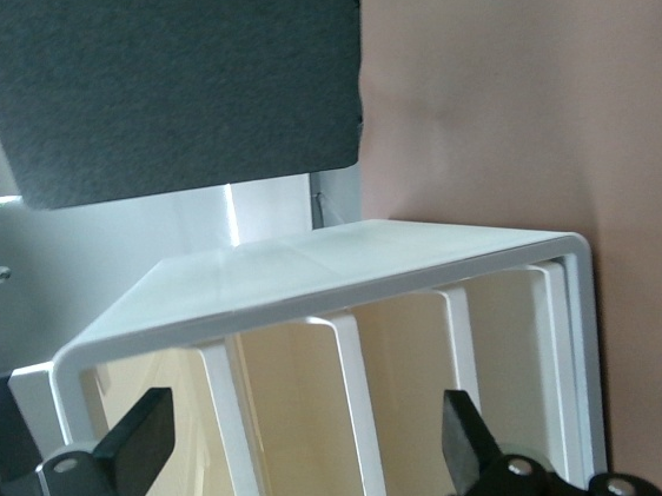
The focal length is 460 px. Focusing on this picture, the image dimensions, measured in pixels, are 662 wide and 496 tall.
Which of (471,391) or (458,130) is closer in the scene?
(471,391)

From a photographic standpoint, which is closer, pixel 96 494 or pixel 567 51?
pixel 96 494

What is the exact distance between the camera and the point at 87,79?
2.30 m

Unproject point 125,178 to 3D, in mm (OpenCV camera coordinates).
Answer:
(-1158, -392, 2571)

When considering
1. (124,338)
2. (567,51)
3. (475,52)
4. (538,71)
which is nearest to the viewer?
(124,338)

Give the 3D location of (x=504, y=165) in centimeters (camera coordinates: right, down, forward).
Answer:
(13.1, -6.2, 34.2)

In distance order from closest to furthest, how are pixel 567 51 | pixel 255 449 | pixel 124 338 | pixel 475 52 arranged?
pixel 124 338 → pixel 255 449 → pixel 567 51 → pixel 475 52

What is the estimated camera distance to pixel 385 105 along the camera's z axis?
1.795 ft

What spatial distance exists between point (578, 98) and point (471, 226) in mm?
134

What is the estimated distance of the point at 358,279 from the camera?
23.8cm

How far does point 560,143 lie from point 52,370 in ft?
1.00

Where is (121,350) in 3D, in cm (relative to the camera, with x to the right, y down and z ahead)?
(-9.5, 4.7, 20.9)

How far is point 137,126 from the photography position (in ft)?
8.10

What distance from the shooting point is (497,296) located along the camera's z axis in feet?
0.90

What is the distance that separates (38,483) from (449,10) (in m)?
0.41

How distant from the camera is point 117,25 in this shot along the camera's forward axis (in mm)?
2239

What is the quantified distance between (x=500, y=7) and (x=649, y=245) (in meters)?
0.19

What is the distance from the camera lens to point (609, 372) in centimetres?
27.5

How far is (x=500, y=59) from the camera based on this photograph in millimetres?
326

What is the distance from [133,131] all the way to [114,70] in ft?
1.04

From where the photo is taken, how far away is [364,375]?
0.790 ft

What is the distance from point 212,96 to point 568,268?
8.292ft

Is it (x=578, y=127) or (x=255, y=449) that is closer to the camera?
(x=255, y=449)
